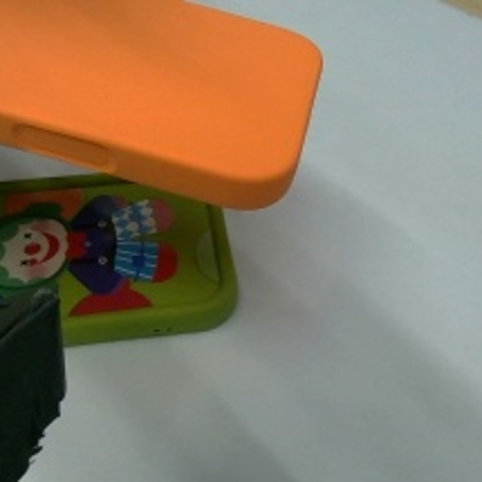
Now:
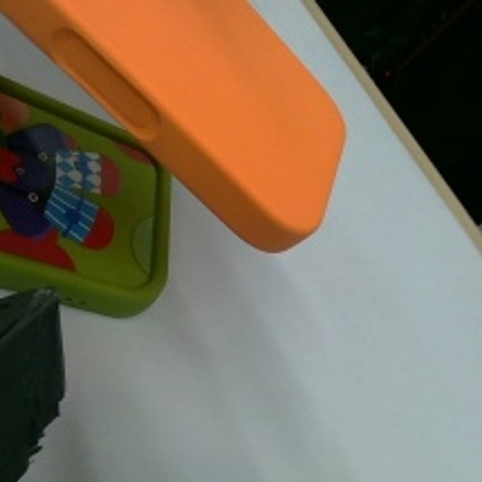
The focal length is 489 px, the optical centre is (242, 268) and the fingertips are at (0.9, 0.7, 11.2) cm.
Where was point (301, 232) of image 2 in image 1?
[278, 176]
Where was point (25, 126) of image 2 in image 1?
[83, 206]
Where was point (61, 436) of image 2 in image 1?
[169, 462]
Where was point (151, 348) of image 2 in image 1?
[240, 350]
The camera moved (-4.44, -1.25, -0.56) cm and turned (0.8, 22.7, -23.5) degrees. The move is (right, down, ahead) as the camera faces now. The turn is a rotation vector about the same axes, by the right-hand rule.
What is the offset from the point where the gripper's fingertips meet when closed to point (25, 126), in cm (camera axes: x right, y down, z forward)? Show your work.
Same point in image 1: (83, 206)
Lens distortion: small
Corrected for the turn = (83, 206) rotated by (-0.8, -22.7, 23.5) degrees = (-120, 82)
Parallax in x = -120 − 25 = -145 px
Pixels from centre = -120 − 242 = -362 px
Depth = (focal length × move right − pixels from centre × move ahead) / parallax = (489 × (-4.44) − (-362) × (-0.56)) / (-145) = (-2171.16 − 202.72) / (-145) = -2373.88 / (-145) = 16.4 cm
Right of the camera = (x − centre x) × depth / focal length = (25 − 242) × 16.4 / 489 = -7.3 cm
Down from the camera = (y − centre y) × depth / focal length = (126 − 268) × 16.4 / 489 = -4.8 cm
Offset = (right, down, depth) − fingertips = (-7.3, -4.8, 16.4) − (0.9, 0.7, 11.2) = (-8.2, -5.5, 5.2) cm
Would closing now pinch that exact spot? no
